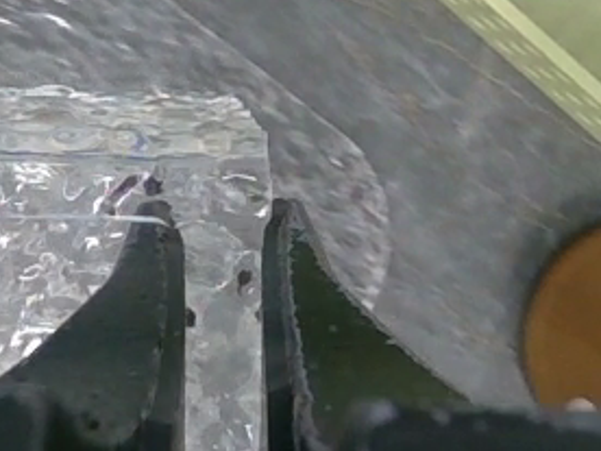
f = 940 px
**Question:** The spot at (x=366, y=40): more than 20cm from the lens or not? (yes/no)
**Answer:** Yes.

